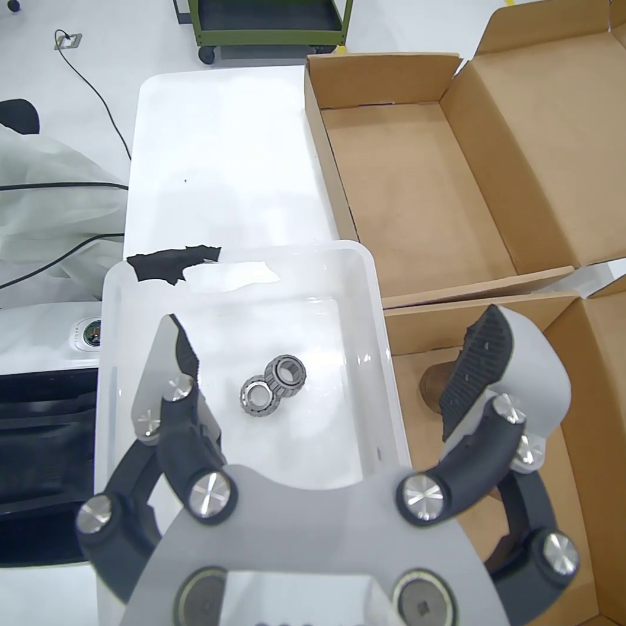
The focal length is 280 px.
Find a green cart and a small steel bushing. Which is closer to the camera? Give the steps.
Green cart: pixel (222, 22), depth ≈ 107.8 cm
Small steel bushing: pixel (284, 372), depth ≈ 26.2 cm
Comparison: 26.2 < 107.8
Closer to the camera: small steel bushing
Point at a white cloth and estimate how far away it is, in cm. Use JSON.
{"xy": [29, 227], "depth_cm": 36.2}
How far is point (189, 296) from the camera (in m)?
0.261
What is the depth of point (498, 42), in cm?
32.8
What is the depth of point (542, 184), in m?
0.286
